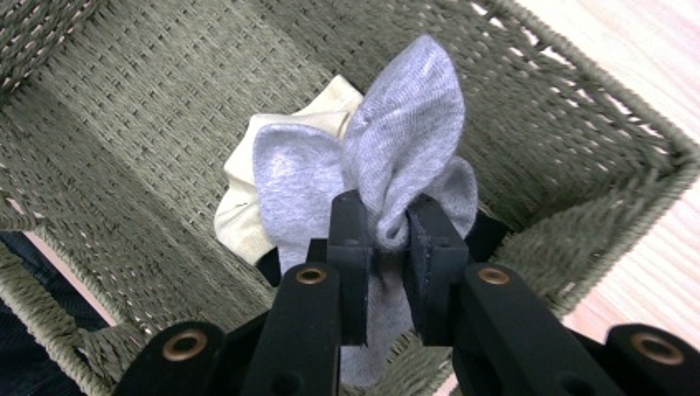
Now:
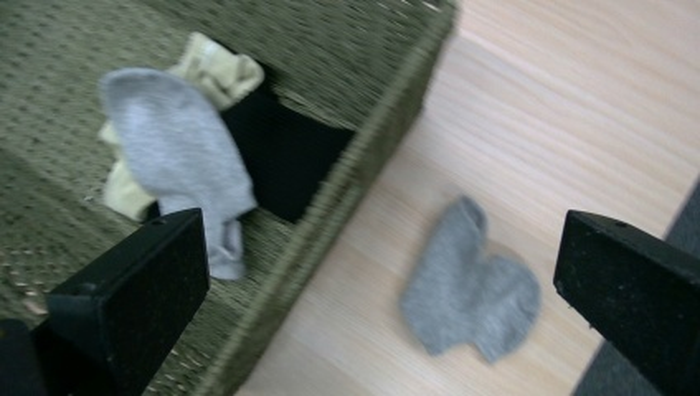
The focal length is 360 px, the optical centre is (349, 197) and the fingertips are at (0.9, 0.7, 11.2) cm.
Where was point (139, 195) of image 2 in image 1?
[260, 241]
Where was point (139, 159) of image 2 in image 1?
[275, 210]
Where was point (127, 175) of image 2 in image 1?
[251, 217]
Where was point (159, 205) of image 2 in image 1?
[278, 254]
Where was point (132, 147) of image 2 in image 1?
[270, 197]
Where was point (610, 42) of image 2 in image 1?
out of view
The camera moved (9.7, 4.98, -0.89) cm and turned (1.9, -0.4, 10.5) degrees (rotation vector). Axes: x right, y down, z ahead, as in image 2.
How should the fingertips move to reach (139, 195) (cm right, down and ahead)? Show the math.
In image 1: (260, 241)
Lens distortion: small
Corrected for the turn = (260, 241) rotated by (-1.9, 0.4, -10.5) degrees = (273, 268)
Disparity in x = 273 - 139 = 134 px
Pixels from centre = 273 - 349 = -76 px
Depth = (focal length * move right - pixels from centre * move ahead) / disparity = (360 * 9.7 - (-76) * (-0.89)) / 134 = (3492 - 67.64) / 134 = 3424.36 / 134 = 25.6 cm
Right of the camera = (x - centre x) * depth / focal length = (139 - 349) * 25.6 / 360 = -14.9 cm
Down from the camera = (y - centre y) * depth / focal length = (195 - 197) * 25.6 / 360 = -0.1 cm
From the fingertips = (right, down, depth) - fingertips = (-14.9, -0.1, 25.6) - (0.9, 0.7, 11.2) = (-15.8, -0.8, 14.4) cm
Would closing now pinch that exact spot? no
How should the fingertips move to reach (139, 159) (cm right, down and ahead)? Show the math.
In image 1: (275, 210)
Lens distortion: small
Corrected for the turn = (275, 210) rotated by (-1.9, 0.4, -10.5) degrees = (282, 235)
Disparity in x = 282 - 139 = 143 px
Pixels from centre = 282 - 349 = -67 px
Depth = (focal length * move right - pixels from centre * move ahead) / disparity = (360 * 9.7 - (-67) * (-0.89)) / 143 = (3492 - 59.63) / 143 = 3432.37 / 143 = 24.0 cm
Right of the camera = (x - centre x) * depth / focal length = (139 - 349) * 24.0 / 360 = -14.0 cm
Down from the camera = (y - centre y) * depth / focal length = (159 - 197) * 24.0 / 360 = -2.5 cm
From the fingertips = (right, down, depth) - fingertips = (-14.0, -2.5, 24.0) - (0.9, 0.7, 11.2) = (-14.9, -3.2, 12.8) cm
Would closing now pinch that exact spot? no
